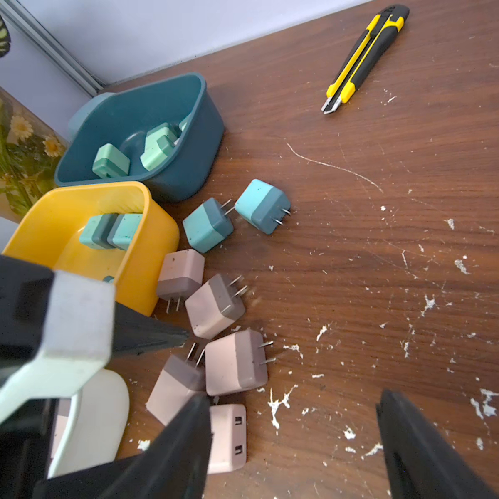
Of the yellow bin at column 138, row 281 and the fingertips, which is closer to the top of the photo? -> The yellow bin at column 138, row 281.
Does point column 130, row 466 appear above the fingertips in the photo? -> No.
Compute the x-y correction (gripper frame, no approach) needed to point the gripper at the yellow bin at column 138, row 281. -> 0.155 metres to the left, then 0.069 metres down.
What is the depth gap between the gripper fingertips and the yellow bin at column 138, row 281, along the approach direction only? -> 0.184 metres.
